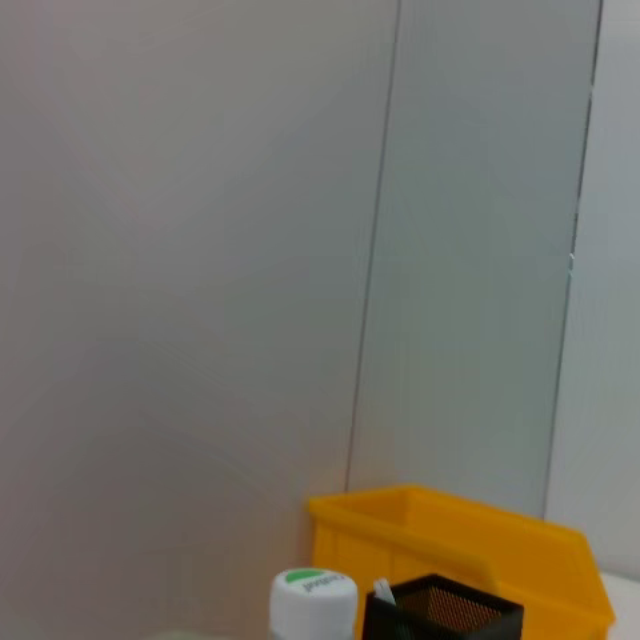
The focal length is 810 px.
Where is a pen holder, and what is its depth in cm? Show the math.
Pixel: (438, 607)
Opposite edges: (366, 607), (522, 607)
Size in pixels = 522 - 366 = 156 px
Physical size: about 9.7 cm
Distance = focal length * physical size / size in pixels = 810 * 9.7 / 156 = 50.4 cm
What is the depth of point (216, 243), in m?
0.581
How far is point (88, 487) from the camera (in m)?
0.519
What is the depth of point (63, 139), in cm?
48.3
